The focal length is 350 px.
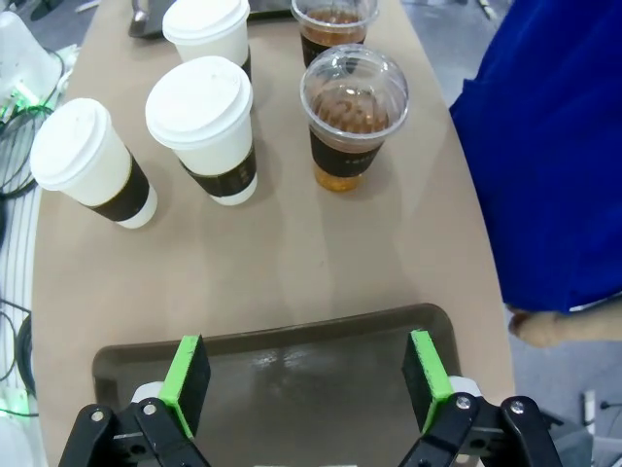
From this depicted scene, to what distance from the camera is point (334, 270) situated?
1.246 feet

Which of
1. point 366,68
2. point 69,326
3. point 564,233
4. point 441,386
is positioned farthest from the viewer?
point 69,326

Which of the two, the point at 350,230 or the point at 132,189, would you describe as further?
the point at 350,230

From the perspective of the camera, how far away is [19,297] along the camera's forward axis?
49.5 cm

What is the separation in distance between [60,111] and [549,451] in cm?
38.1

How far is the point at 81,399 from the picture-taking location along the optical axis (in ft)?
1.077

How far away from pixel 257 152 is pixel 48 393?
41.3 centimetres

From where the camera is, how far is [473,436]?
0.084 metres

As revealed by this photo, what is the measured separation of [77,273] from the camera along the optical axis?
14.63 inches

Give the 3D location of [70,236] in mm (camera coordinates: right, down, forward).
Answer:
(-316, -8, 385)

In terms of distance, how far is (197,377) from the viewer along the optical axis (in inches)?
4.58

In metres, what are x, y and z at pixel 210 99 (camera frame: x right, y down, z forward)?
(-0.076, -0.108, 0.243)

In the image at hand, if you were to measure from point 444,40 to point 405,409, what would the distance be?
1.948 m

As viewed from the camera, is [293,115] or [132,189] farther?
[293,115]

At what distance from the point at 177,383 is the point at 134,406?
0.017 m

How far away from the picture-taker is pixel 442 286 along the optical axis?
0.377m

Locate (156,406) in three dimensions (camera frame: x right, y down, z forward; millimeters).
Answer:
(-44, 46, 86)

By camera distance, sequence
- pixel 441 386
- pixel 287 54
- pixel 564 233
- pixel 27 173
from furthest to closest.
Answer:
pixel 27 173 > pixel 287 54 > pixel 564 233 > pixel 441 386

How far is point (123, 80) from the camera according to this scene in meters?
0.456

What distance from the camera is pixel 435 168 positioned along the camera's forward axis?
419 millimetres

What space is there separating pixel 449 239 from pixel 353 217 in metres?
0.117

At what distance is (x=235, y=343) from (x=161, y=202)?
192 millimetres
